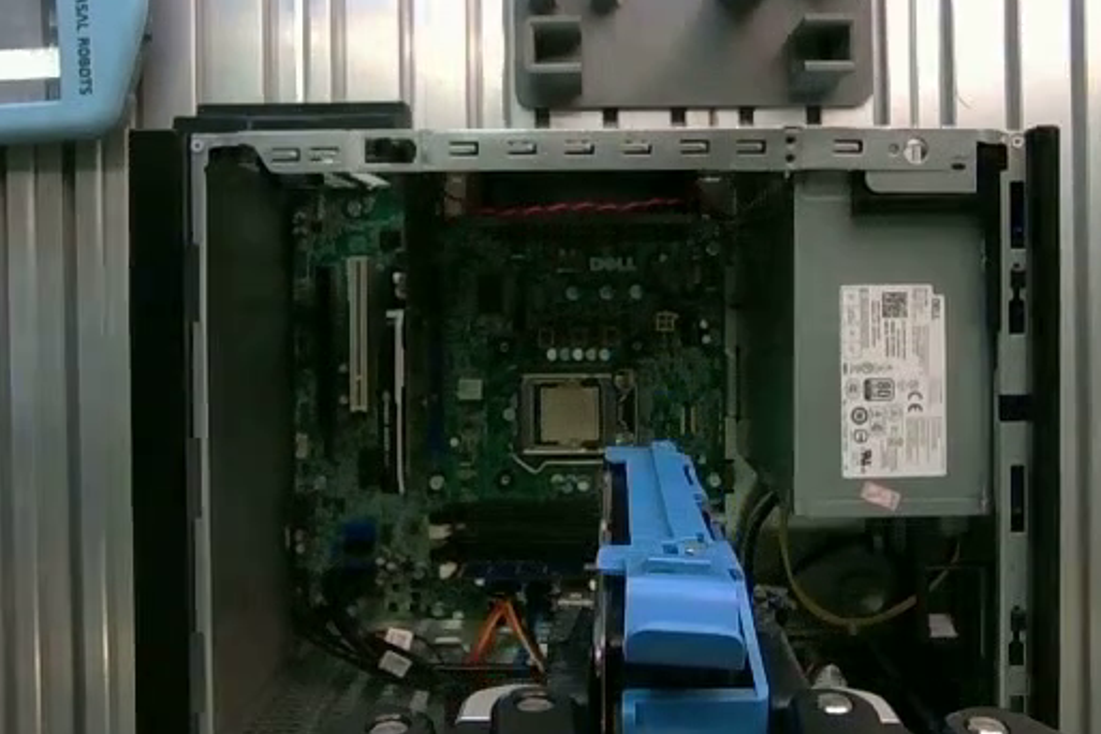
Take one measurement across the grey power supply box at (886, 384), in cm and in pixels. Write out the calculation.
Actual size ≈ 13.5 cm
Edge pixels: (882, 176), (889, 513)
Apparent size = √((889 − 882)² + (513 − 176)²) = 337 px
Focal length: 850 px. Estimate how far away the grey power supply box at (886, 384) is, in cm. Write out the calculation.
Distance = focal length × actual size / apparent size = 850 × 13.5 / 337 = 34.1 cm
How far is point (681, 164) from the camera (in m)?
0.326
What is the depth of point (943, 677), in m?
0.405
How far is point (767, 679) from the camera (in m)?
0.127
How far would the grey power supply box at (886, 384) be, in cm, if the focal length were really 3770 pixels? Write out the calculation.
Distance = focal length × actual size / apparent size = 3770 × 13.5 / 337 = 151.0 cm
